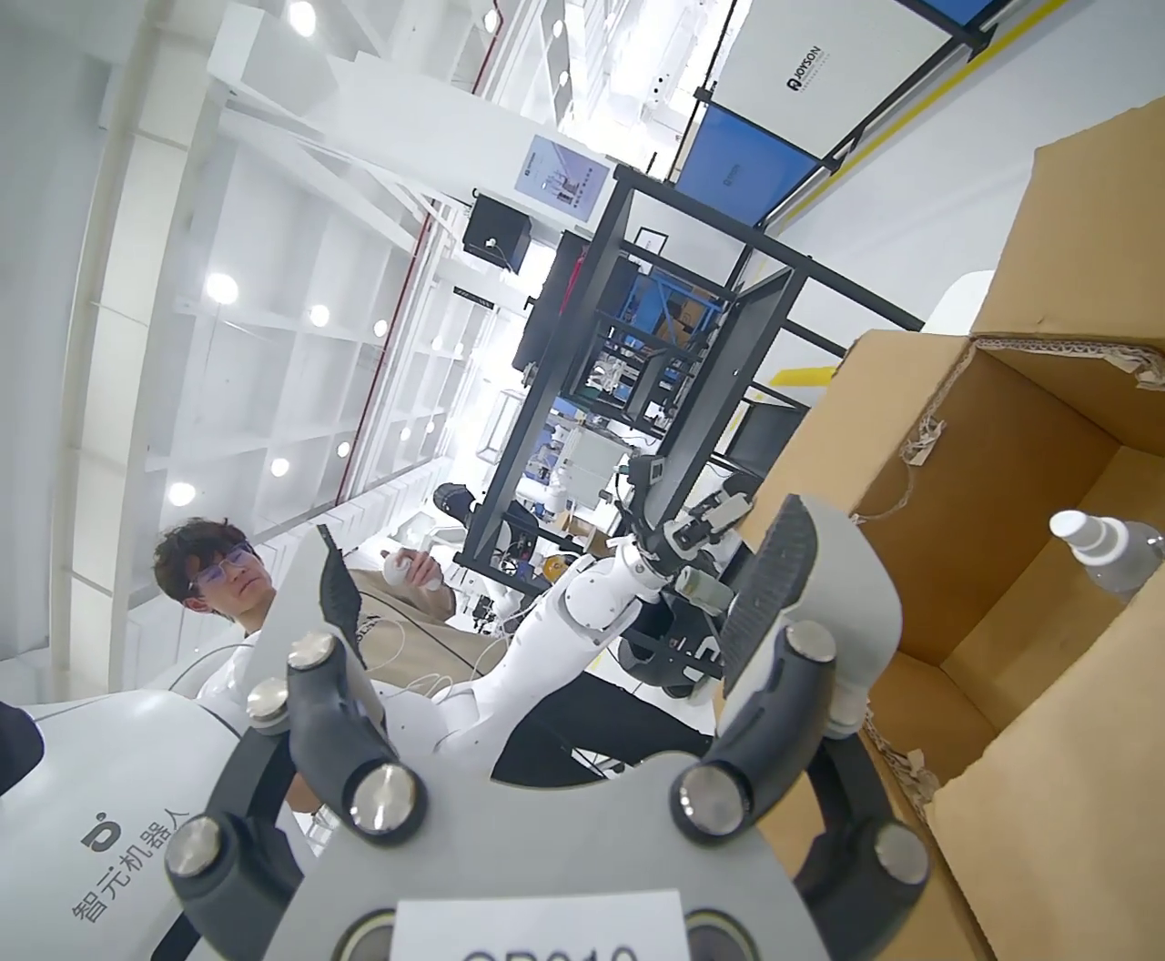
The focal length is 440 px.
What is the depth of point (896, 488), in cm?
32.8
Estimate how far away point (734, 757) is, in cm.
6.2
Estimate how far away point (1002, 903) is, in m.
0.141
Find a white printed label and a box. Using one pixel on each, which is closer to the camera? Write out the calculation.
White printed label: at (601, 925), depth: about 4.7 cm
Box: at (1025, 685), depth: about 28.8 cm
Compare the depths: 4.7 < 28.8
Closer to the camera: white printed label
